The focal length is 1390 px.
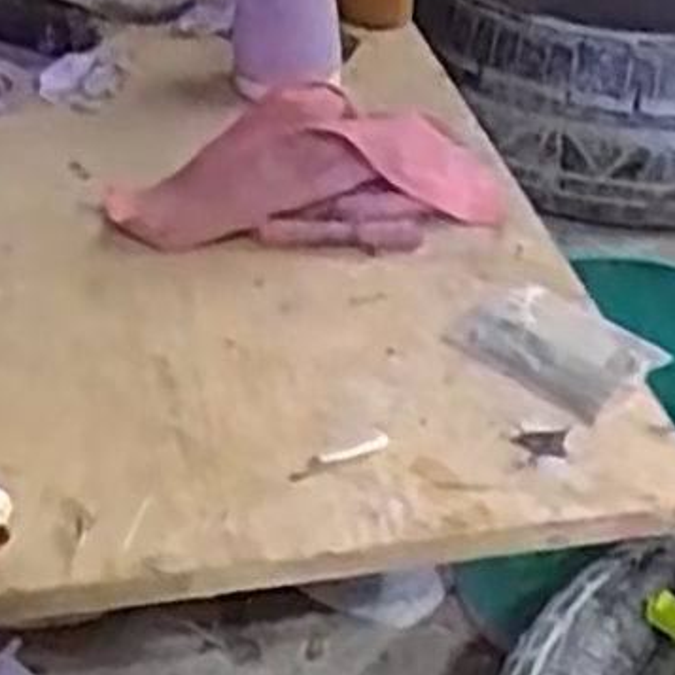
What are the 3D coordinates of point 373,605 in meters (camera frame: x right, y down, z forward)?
(0.030, 0.225, 1.155)

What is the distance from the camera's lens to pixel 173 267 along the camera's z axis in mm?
900

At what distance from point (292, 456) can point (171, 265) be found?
0.217 metres

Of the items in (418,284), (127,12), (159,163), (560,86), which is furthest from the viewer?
(560,86)

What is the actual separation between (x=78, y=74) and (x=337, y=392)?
1.521 feet

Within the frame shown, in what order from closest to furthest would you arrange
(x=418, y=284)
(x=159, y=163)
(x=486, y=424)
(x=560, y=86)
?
(x=486, y=424) < (x=418, y=284) < (x=159, y=163) < (x=560, y=86)

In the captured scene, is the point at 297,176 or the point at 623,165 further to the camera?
the point at 623,165

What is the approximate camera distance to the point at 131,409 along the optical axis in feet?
2.541

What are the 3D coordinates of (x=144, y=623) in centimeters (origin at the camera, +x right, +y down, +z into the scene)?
(-16.0, 23.7, 115.8)

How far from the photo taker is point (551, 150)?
172.4 cm

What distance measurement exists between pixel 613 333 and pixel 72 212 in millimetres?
379

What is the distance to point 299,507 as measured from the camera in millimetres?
700

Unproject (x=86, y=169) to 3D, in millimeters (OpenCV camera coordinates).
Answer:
(-179, -120, 1008)

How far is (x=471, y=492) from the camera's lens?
71.0 centimetres

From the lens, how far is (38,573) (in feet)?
2.164

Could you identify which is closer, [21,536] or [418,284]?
[21,536]

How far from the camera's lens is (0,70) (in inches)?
44.55

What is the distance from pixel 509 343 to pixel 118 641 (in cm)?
49.9

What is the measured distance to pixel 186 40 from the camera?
119.2cm

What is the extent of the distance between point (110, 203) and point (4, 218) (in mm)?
72

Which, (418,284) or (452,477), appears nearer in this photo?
(452,477)

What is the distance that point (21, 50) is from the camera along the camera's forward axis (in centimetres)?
115.5

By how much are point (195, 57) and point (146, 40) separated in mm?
54
